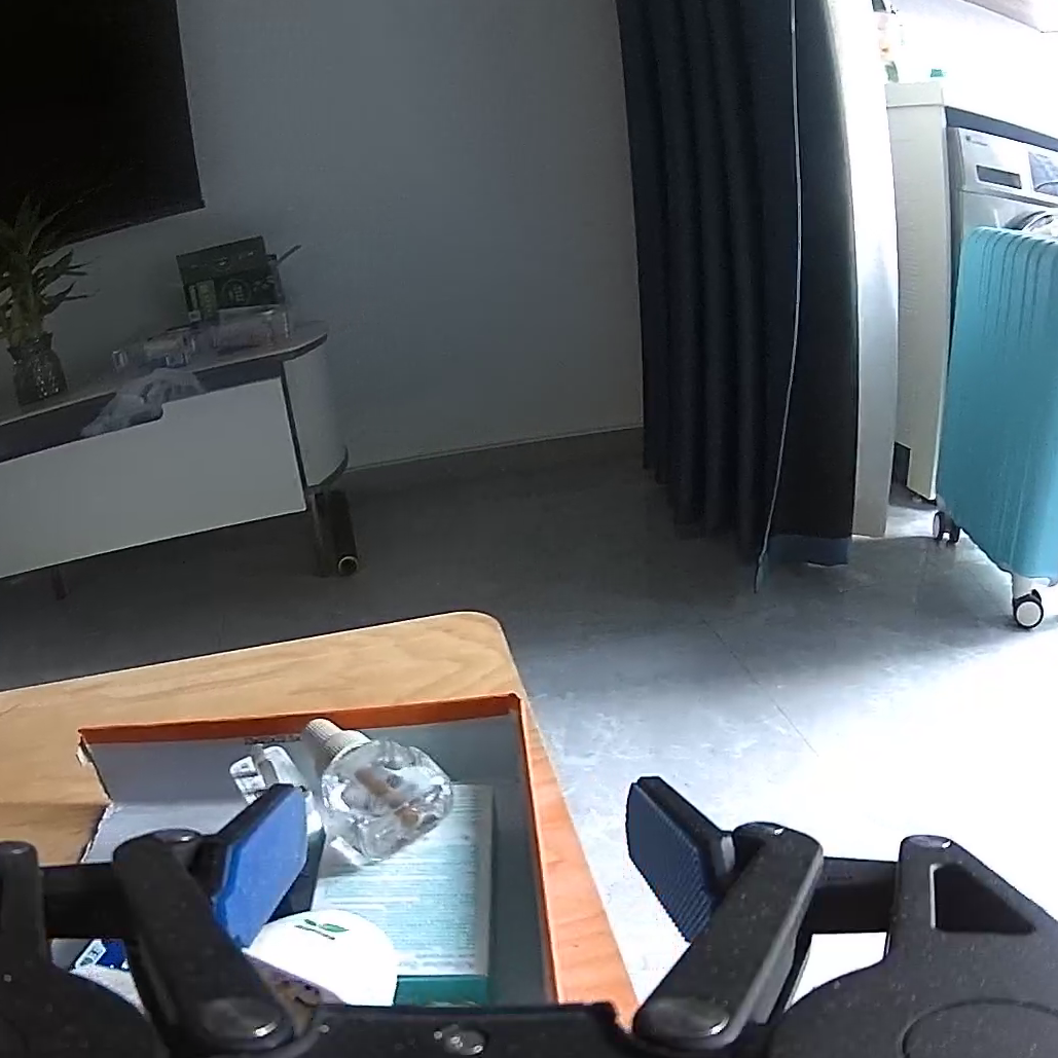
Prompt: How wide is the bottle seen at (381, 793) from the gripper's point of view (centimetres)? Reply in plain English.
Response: The true width of the bottle seen at (381, 793) is 4.4 centimetres.

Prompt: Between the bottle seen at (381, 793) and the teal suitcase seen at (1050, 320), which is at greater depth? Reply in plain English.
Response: Of the two, the bottle seen at (381, 793) and the teal suitcase seen at (1050, 320), the farther is the teal suitcase.

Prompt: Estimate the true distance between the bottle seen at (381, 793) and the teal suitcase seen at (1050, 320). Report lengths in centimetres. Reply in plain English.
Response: The bottle seen at (381, 793) and the teal suitcase seen at (1050, 320) sit about 110.8 centimetres from each other.

